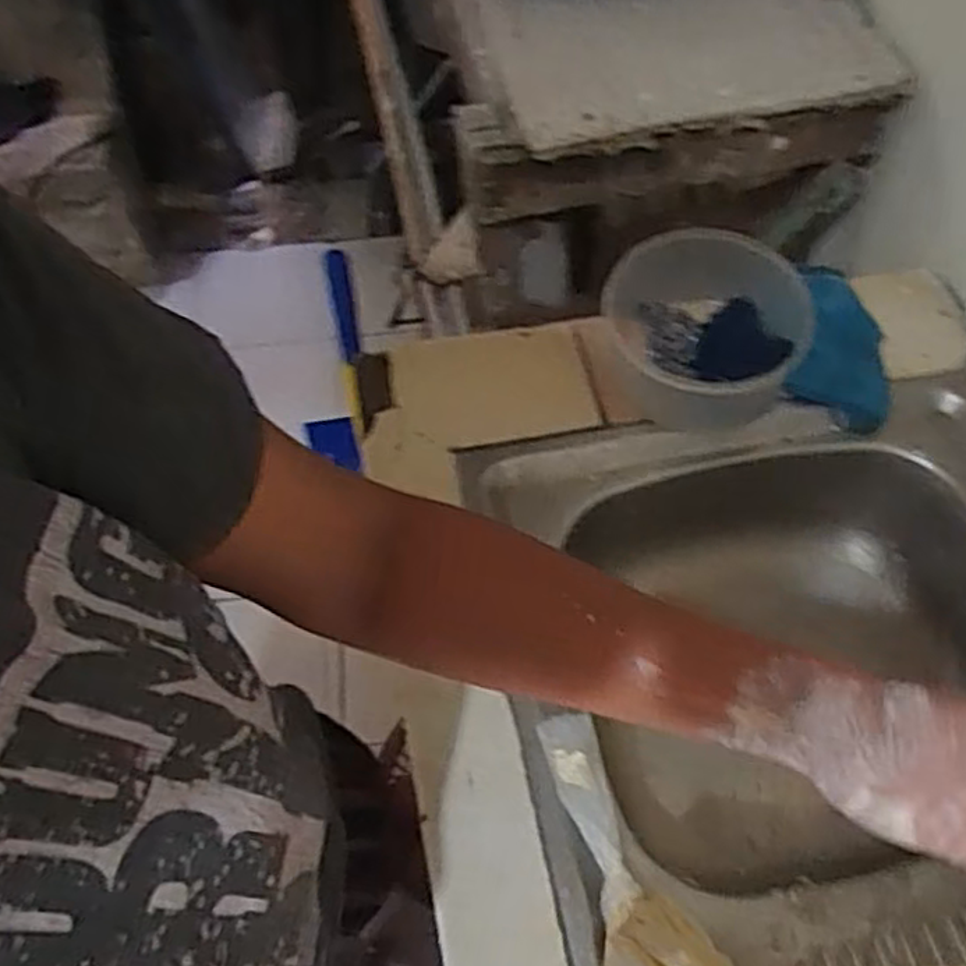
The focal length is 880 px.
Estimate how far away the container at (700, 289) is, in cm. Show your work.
Endpoints: (603, 328), (814, 328)
Physical size ≈ 17.9 cm
Size in pixels = 814 − 603 = 211 px
Distance = focal length × physical size ÷ size in pixels = 880 × 17.9 ÷ 211 = 74.7 cm
